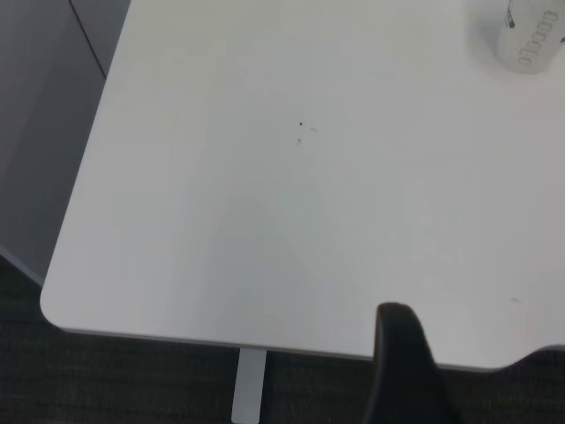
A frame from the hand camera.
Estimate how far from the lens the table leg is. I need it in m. Along the camera's viewing axis, the table leg is 1.36 meters out.
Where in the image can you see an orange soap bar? I'd need a view that shows the orange soap bar, and this one doesn't.
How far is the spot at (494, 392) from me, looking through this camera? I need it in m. From the viewpoint of this photo, the spot at (494, 392) is 1.32 meters away.
